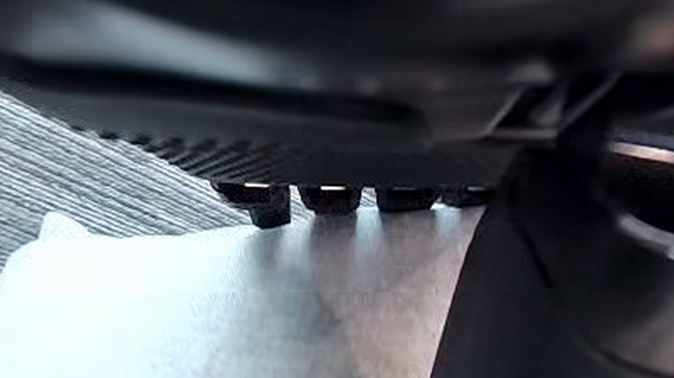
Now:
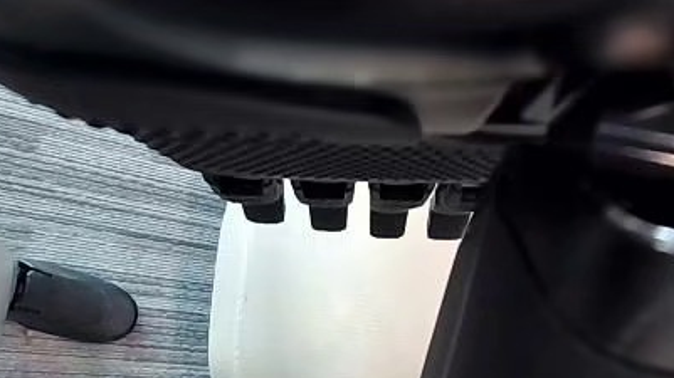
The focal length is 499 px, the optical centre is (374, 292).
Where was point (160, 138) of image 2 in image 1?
on the gripper
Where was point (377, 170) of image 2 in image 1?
on the gripper
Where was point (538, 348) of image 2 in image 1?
on the gripper
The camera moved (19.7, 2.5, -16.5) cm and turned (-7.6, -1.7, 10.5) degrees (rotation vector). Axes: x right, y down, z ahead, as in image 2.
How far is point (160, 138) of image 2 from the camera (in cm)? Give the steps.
Match in image 1: it moves with the camera, so can't triangulate
Estimated depth ≈ 6.6 cm
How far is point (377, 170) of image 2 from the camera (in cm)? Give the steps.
Match in image 1: it moves with the camera, so can't triangulate
Estimated depth ≈ 7.6 cm
